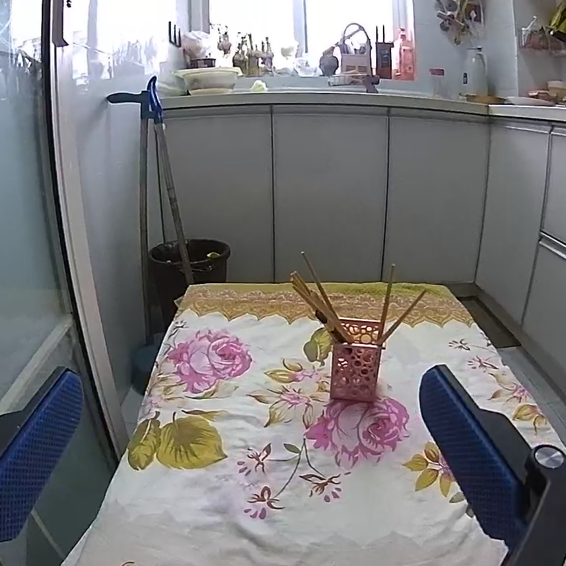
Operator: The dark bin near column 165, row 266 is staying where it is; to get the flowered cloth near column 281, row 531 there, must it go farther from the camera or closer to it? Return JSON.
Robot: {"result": "farther"}
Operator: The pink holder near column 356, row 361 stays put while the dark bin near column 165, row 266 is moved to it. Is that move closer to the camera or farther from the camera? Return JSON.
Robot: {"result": "closer"}
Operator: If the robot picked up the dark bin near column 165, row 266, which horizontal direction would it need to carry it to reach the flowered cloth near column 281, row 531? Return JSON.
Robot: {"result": "right"}
